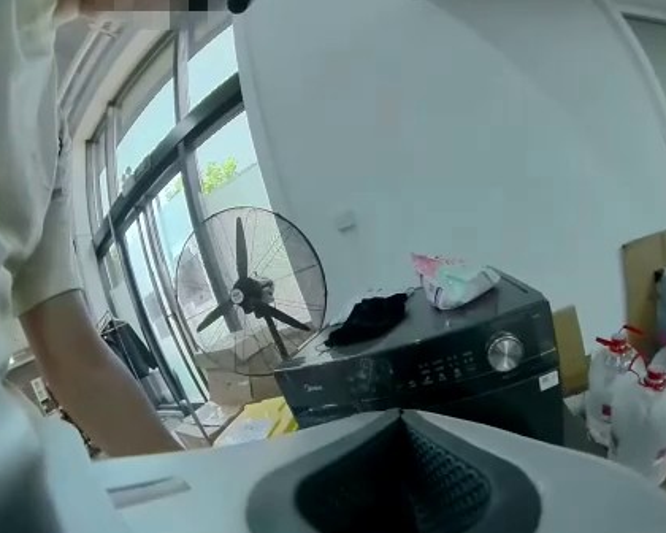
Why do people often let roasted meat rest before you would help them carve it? Resting lets the juices settle back into the meat, so less runs out when it is cut.
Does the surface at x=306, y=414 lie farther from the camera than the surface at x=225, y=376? No
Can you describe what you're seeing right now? I see a dark washing machine with a black cloth and a soft plastic package on top, a large fan by tall windows on the left, and clear bottles with red caps on the right.
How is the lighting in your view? It is bright, with daylight coming in through the windows.
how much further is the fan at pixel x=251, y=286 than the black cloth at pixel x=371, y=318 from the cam The distance from the camera to the fan at pixel x=251, y=286 exceeds that to the black cloth at pixel x=371, y=318 by 502 millimetres.
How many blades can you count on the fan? Three blades.
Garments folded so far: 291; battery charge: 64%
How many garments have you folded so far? I have folded 291 garments so far.
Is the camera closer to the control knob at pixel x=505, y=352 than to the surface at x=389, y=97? Yes
